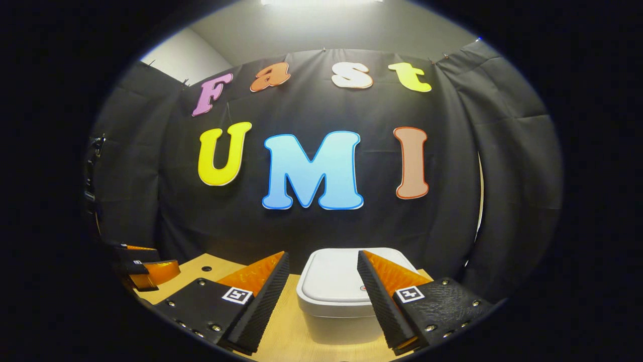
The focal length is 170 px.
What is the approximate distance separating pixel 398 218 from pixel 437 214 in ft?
0.614

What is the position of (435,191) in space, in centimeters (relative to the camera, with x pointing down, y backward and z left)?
(2.7, -51.7, -44.3)

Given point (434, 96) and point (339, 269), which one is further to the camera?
point (434, 96)

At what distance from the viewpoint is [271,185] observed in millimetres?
546

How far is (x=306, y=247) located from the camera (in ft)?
1.806

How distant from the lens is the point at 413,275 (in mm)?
85

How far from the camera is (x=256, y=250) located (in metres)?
0.578

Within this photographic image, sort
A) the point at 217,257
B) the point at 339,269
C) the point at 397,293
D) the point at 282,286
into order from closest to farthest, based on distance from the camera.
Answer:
the point at 397,293 → the point at 282,286 → the point at 339,269 → the point at 217,257

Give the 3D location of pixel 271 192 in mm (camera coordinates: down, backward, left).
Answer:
(28, -546, 181)

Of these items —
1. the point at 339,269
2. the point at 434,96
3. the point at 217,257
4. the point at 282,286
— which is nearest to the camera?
the point at 282,286

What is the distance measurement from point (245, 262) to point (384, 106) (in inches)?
37.96

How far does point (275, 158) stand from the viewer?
54.6 centimetres

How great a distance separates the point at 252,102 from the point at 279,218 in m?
0.583

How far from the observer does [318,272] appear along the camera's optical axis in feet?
0.829

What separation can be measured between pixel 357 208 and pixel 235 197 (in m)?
0.466

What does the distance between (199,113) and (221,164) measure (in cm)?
41.7

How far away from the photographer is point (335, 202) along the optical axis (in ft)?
1.706

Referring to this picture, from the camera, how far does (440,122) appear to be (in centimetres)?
50.6

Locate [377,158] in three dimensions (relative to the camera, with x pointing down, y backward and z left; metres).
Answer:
(-0.105, -0.521, -0.190)

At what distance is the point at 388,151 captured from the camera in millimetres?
519

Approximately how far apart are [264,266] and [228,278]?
35mm

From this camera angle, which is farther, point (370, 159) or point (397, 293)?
point (370, 159)

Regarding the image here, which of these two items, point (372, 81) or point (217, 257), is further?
point (217, 257)
